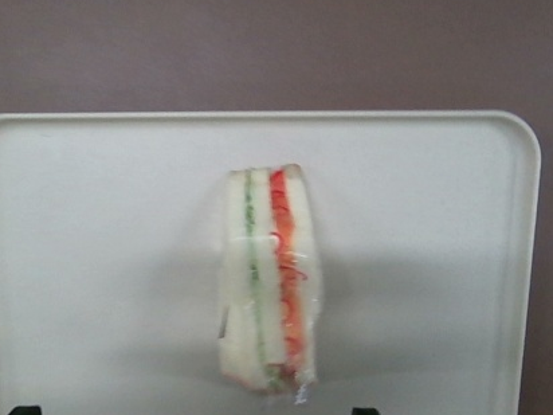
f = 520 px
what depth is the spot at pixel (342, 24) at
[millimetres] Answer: 342 mm.
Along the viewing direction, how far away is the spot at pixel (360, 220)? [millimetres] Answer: 352 mm.
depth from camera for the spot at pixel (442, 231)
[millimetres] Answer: 358 mm.
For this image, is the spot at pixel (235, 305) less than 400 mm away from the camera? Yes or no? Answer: Yes.
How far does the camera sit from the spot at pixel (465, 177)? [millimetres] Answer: 357 mm.
